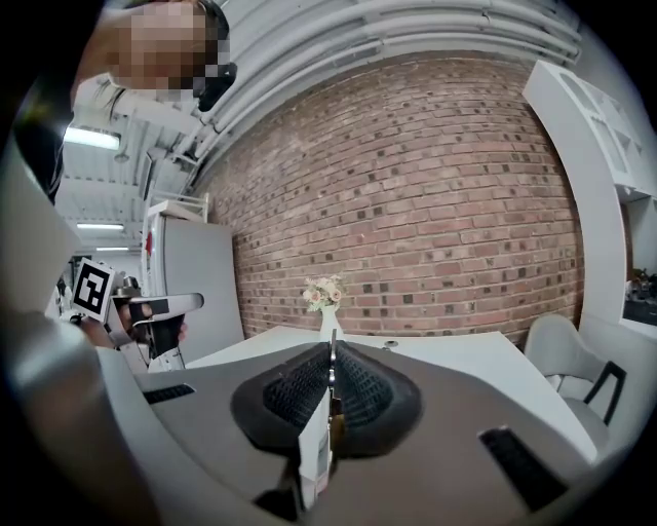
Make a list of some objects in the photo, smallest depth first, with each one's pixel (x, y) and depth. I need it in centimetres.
1. flower bouquet: [324, 295], 56.3 cm
2. white vase: [330, 322], 60.7 cm

